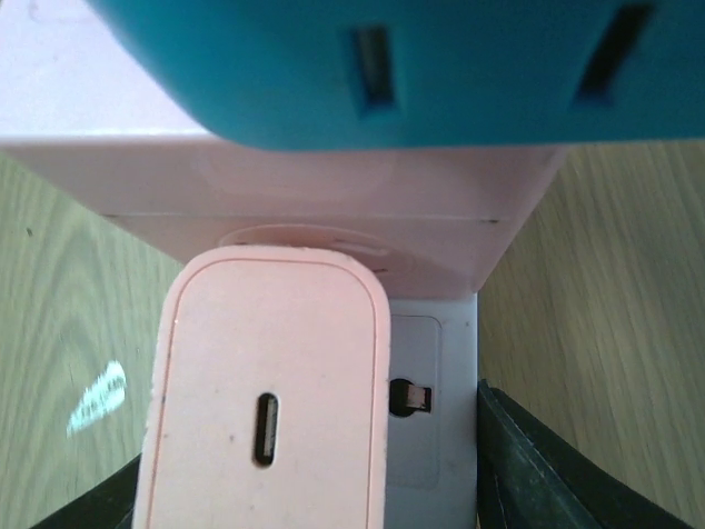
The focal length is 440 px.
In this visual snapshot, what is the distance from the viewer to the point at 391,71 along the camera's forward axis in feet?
0.11

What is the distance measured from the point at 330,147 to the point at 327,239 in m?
0.02

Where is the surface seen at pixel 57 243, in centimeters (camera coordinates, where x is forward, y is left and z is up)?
(14.0, 9.6, 0.7)

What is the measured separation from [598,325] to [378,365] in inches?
3.77

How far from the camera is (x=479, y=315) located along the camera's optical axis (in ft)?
0.40

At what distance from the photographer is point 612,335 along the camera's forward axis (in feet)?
0.39

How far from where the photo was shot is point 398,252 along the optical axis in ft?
0.22

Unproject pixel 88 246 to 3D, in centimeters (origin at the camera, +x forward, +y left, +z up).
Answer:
(13.9, 8.5, 0.6)

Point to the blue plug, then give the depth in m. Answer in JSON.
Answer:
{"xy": [397, 65], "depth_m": 0.032}

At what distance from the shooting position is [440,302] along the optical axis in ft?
0.30

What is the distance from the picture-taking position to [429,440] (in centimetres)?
8.4

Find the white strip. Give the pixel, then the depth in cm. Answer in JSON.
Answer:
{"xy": [436, 431], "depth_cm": 8.5}

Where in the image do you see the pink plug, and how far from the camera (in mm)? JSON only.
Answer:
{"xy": [269, 398], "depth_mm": 51}

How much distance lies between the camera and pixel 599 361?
0.12 meters

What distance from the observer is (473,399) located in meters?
0.09

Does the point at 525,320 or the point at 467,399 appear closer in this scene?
the point at 467,399

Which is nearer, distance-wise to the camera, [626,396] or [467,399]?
[467,399]

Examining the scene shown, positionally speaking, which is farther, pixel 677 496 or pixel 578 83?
pixel 677 496

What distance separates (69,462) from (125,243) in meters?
0.07

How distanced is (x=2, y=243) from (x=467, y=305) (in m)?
0.15
